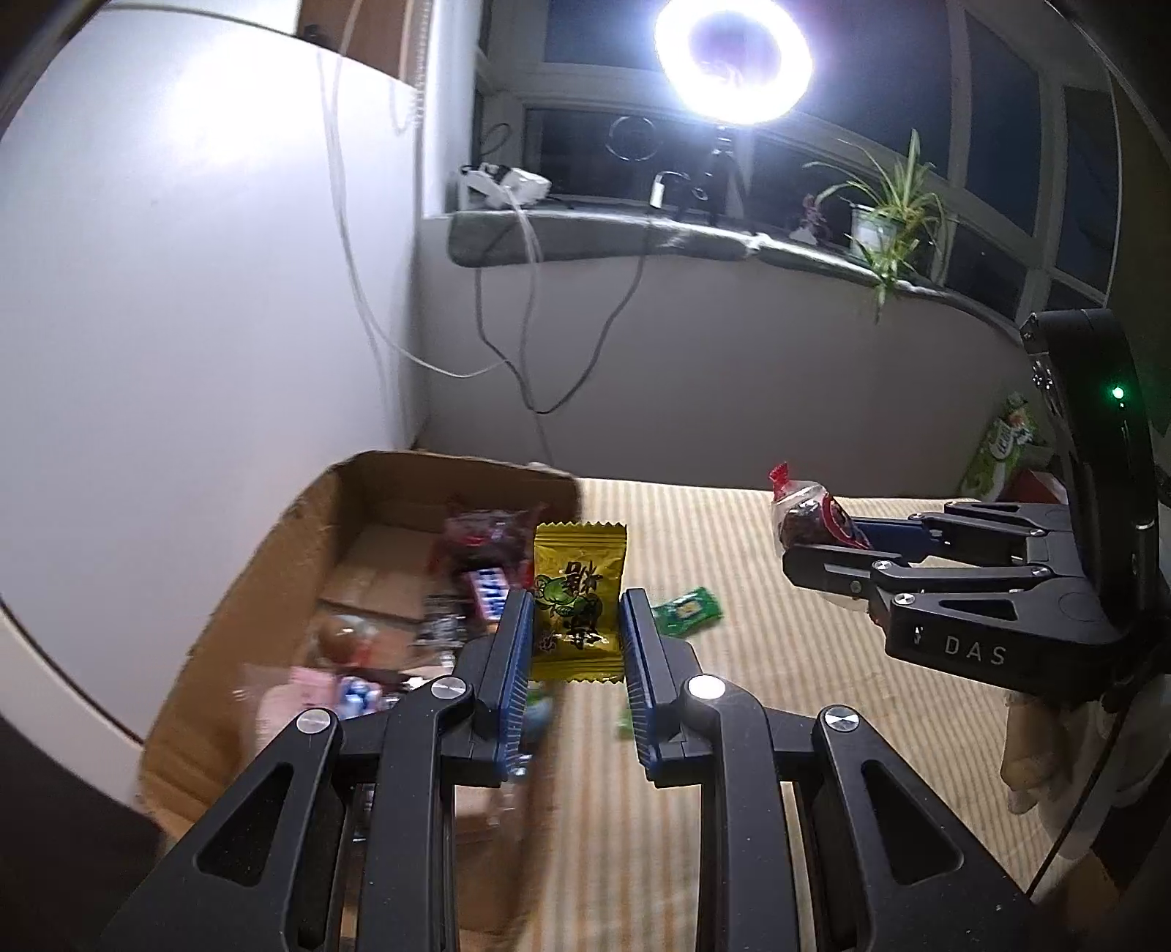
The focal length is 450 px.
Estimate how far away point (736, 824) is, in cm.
4.4
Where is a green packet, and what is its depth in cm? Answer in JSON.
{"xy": [693, 609], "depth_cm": 26.7}
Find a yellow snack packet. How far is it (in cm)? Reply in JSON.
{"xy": [579, 560], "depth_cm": 12.4}
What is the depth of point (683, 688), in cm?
7.7
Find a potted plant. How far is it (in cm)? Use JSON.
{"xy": [904, 216], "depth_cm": 49.0}
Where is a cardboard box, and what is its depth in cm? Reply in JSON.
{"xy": [372, 513], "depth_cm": 30.5}
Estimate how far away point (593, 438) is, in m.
0.721
